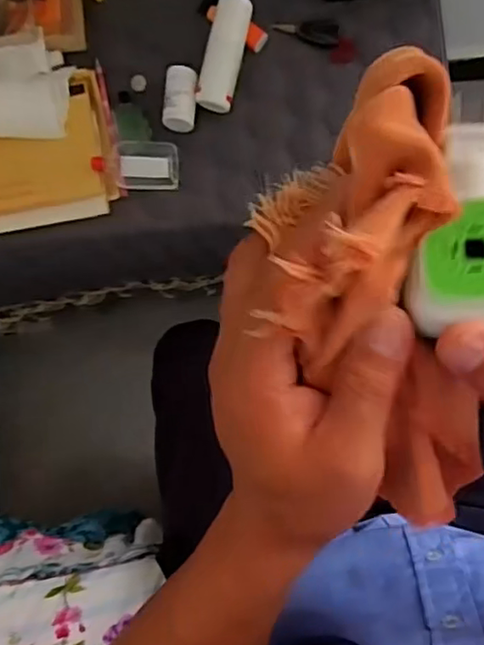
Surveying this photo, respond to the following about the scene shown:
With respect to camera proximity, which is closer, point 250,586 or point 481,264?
point 481,264

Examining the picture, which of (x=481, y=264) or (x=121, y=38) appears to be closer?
(x=481, y=264)

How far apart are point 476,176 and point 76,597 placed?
59.8cm

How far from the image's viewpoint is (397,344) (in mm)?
219

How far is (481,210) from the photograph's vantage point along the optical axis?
209 mm

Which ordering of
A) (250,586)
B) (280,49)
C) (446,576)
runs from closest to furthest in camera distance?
(250,586) < (446,576) < (280,49)

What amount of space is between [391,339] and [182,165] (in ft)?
1.78

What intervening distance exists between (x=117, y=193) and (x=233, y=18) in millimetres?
225

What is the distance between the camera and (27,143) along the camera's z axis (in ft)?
2.33

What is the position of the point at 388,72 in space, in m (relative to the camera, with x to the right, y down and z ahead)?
(0.050, -0.083, 0.205)

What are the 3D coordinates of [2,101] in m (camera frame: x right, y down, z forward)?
(-0.246, -0.229, 0.697)

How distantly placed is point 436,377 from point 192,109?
0.54 metres

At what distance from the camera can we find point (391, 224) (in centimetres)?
19.5

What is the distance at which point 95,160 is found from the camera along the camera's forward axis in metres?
0.69

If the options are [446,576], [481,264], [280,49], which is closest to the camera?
[481,264]

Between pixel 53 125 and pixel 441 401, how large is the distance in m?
0.59

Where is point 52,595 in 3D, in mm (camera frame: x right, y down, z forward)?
(-197, 291, 640)

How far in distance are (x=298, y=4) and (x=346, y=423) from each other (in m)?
0.64

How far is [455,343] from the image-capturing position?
0.21 meters

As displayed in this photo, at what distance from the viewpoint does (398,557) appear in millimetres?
414

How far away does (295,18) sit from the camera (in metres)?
0.71

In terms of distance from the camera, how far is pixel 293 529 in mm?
241

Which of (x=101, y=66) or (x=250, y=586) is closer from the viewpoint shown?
(x=250, y=586)
